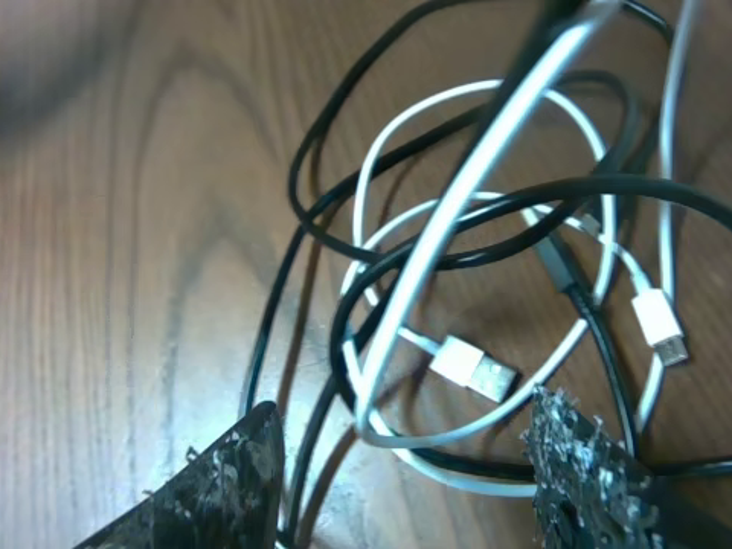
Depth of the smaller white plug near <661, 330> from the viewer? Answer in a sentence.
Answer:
The range from the camera to the smaller white plug near <661, 330> is 14.9 cm.
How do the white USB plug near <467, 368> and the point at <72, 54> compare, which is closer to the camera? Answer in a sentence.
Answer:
Weighing the white USB plug near <467, 368> against the point at <72, 54> for camera distance, the nearer is the white USB plug near <467, 368>.
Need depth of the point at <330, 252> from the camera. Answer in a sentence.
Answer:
Looking through the camera, the point at <330, 252> is about 19.7 cm away.
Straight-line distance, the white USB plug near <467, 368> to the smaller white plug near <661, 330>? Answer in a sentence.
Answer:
Measured in 3D, the distance from the white USB plug near <467, 368> to the smaller white plug near <661, 330> is 6.2 cm.
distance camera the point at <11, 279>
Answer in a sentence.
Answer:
The point at <11, 279> is at a depth of 23.6 cm.
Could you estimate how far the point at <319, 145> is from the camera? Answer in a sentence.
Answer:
In camera coordinates, the point at <319, 145> has a depth of 21.8 cm.
